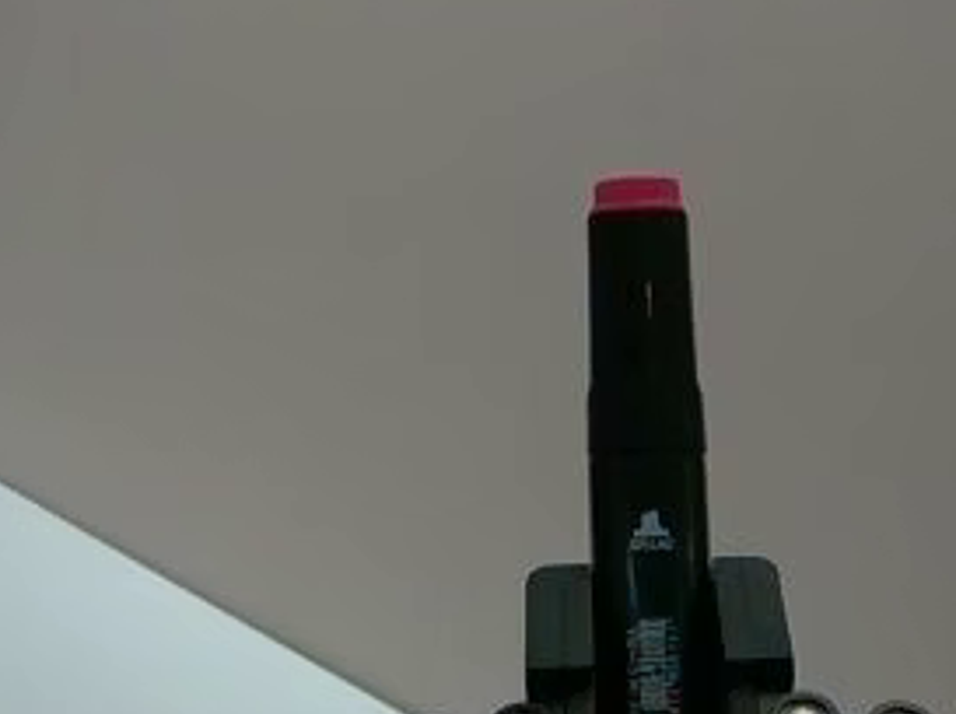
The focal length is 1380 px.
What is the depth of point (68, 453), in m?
0.616
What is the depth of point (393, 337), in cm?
52.6
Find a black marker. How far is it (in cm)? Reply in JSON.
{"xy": [646, 407], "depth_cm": 15.5}
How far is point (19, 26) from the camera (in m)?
0.614
